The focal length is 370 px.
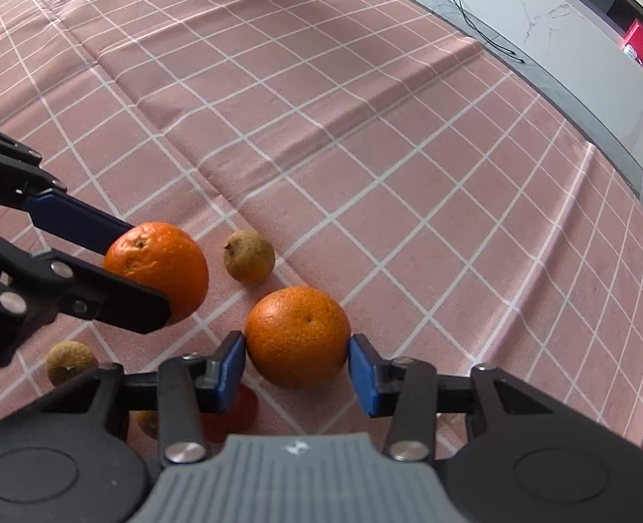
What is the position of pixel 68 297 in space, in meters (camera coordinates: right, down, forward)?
(-0.074, 0.011, 0.095)

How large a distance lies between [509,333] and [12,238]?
12.11 inches

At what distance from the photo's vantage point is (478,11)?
3.916ft

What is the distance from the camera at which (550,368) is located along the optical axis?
209 mm

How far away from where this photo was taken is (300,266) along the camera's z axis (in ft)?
0.667

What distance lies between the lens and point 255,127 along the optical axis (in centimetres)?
23.8

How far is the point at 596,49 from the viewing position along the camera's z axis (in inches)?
37.65

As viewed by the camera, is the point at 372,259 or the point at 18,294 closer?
the point at 18,294

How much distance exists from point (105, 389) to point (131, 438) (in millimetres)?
94

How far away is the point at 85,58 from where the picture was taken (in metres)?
0.242

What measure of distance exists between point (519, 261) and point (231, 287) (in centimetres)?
18.8

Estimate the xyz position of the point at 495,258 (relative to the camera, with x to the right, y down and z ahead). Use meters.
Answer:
(0.115, -0.001, 0.233)

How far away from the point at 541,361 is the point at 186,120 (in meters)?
0.279

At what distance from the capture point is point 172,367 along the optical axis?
0.092m

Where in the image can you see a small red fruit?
[238,410]

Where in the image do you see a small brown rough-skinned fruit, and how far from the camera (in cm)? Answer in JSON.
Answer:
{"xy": [249, 255], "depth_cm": 17.7}

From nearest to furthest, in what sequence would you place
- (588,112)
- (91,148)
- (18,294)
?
1. (18,294)
2. (91,148)
3. (588,112)

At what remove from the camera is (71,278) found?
0.093 m

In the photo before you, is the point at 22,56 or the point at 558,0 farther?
the point at 558,0
